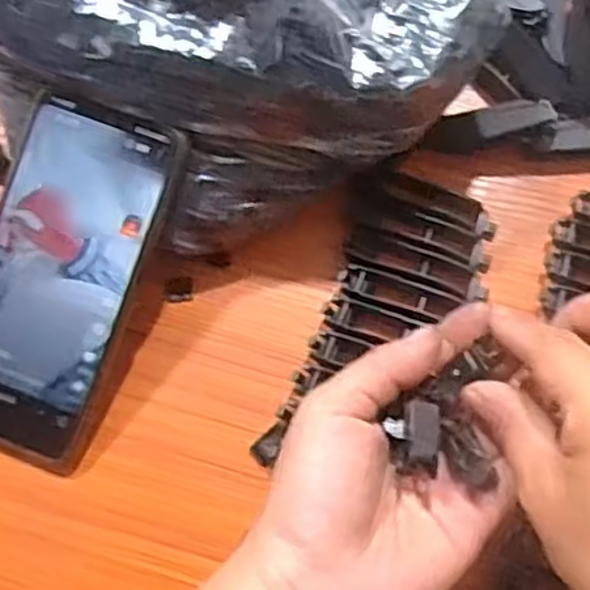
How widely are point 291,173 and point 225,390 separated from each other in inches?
4.49

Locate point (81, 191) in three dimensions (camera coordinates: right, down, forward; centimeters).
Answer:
(-10.0, -4.9, 39.0)

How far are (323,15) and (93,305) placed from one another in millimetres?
172

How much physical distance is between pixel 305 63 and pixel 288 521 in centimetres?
18.7

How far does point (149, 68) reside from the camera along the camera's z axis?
36.4 centimetres

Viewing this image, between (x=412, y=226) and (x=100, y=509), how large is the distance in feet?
0.675

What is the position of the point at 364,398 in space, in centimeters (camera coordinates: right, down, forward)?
(2.6, 3.7, 30.2)

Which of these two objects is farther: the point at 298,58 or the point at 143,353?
the point at 143,353

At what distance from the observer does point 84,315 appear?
39.3 cm

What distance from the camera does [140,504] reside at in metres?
0.411

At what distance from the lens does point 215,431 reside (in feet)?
1.371

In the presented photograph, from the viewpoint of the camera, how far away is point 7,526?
0.400 m

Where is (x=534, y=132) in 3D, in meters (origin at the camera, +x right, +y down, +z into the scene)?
(0.130, -0.088, 0.429)

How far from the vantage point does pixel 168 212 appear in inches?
15.32

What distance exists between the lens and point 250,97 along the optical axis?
360 millimetres

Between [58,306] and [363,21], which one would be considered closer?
[363,21]

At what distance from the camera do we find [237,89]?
14.11 inches

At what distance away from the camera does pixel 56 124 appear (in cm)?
39.0

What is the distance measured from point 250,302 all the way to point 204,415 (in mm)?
60

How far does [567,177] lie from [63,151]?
265mm

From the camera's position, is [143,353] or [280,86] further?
[143,353]
